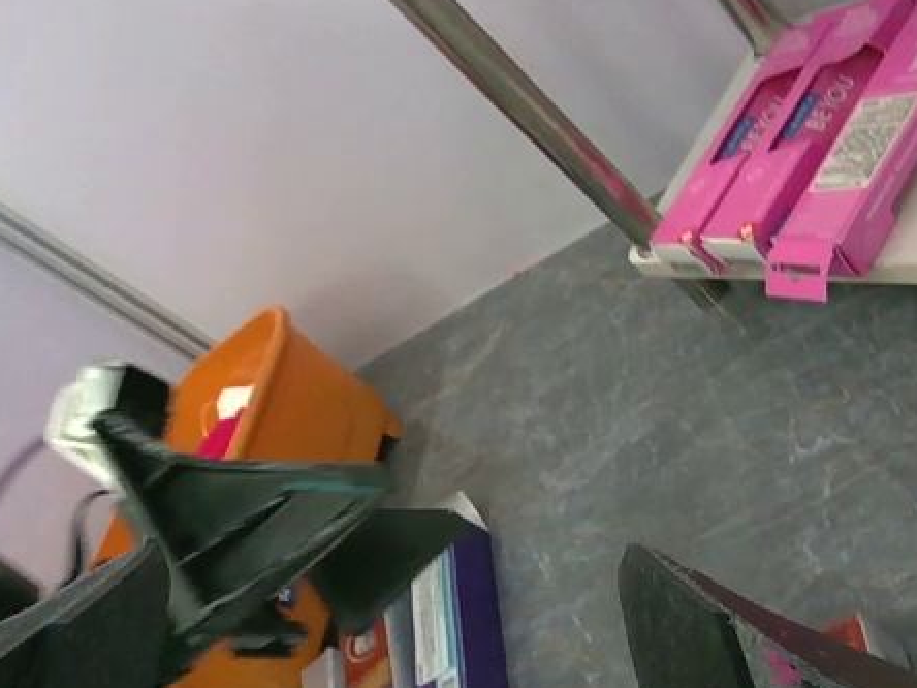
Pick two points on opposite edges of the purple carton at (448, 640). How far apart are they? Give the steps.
Physical size ≈ 5.9 cm
Edges: (416, 644), (502, 636)
Size in pixels = sqrt((502 - 416)^2 + (644 - 636)^2) = 86 px
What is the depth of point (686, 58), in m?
0.587
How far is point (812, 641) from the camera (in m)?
0.097
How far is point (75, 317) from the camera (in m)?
0.941
